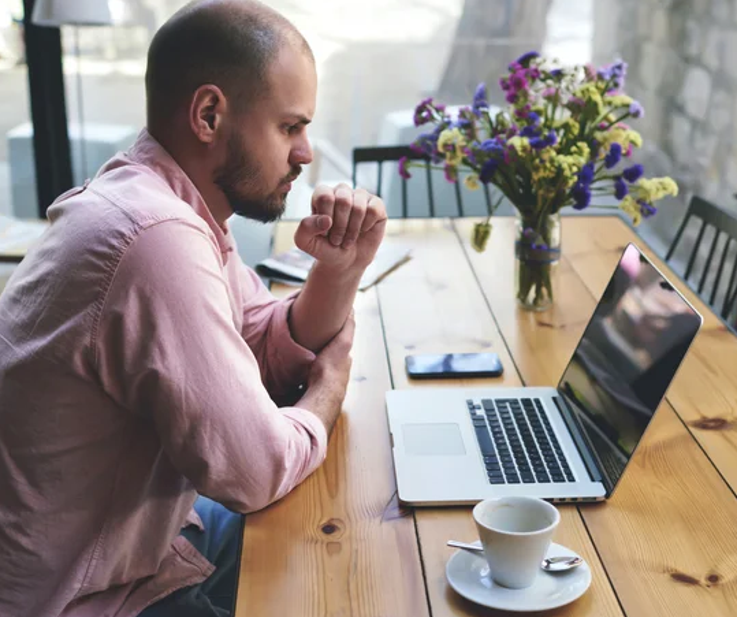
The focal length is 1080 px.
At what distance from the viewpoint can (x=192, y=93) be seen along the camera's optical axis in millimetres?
1365

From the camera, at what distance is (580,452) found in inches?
55.3

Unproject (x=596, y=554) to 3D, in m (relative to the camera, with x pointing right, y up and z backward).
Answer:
(0.25, -0.27, -1.18)

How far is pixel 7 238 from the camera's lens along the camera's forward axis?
336 centimetres

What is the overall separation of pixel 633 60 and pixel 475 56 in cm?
62

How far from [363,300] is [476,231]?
26 centimetres

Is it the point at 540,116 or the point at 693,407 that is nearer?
the point at 693,407

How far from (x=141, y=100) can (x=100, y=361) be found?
10.6ft

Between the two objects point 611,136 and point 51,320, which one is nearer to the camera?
point 51,320

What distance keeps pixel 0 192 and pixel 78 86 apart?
54 centimetres

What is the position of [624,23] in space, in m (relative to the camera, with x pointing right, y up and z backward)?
(0.99, 1.10, -4.17)

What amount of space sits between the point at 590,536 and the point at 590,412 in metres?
0.28

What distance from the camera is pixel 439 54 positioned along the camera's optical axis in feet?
14.0

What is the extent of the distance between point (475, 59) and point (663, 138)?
0.79m

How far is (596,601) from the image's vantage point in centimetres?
110

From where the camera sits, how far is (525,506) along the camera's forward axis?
1.12 metres

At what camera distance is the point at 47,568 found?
130cm

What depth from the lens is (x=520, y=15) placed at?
4.20m

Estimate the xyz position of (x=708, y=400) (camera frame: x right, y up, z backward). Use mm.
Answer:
(512, -138, -1611)

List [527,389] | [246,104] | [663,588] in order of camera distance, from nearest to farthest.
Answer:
[663,588] < [246,104] < [527,389]

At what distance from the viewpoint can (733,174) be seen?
366 centimetres

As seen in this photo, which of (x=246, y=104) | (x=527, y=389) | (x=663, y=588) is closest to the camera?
(x=663, y=588)
